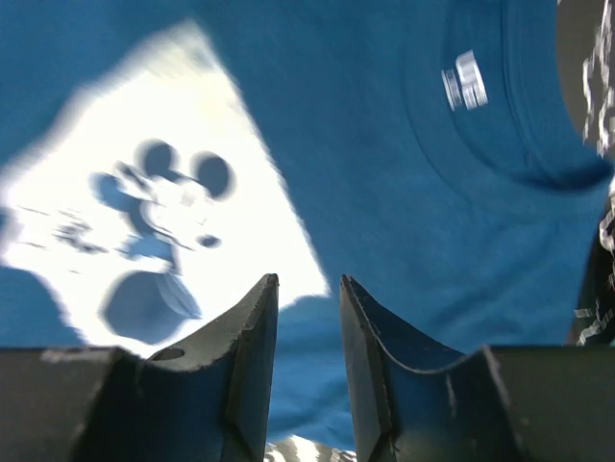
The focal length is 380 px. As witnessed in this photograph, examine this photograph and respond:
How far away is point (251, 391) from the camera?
0.283 feet

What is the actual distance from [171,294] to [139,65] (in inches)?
5.81

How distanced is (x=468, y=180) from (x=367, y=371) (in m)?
0.182

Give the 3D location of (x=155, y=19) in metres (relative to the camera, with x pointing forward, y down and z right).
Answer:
(0.198, -0.115, -0.083)

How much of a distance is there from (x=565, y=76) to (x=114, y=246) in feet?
0.954

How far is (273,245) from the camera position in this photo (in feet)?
0.814

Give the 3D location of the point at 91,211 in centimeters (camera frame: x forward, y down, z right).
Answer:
(24.2, -1.5, -14.2)

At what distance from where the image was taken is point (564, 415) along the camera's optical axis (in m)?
0.030

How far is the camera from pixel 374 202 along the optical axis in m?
0.234

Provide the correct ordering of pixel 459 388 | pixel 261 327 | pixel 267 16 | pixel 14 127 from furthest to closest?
1. pixel 14 127
2. pixel 267 16
3. pixel 261 327
4. pixel 459 388

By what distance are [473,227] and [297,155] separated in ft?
0.393

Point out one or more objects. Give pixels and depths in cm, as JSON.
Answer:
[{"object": "collar", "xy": [509, 144], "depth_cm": 21.8}]

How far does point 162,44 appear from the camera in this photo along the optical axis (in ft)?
0.665

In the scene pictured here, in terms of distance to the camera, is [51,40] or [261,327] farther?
[51,40]

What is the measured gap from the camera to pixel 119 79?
210 mm

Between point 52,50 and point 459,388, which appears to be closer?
point 459,388

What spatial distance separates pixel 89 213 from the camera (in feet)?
0.796

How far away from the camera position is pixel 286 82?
209 millimetres
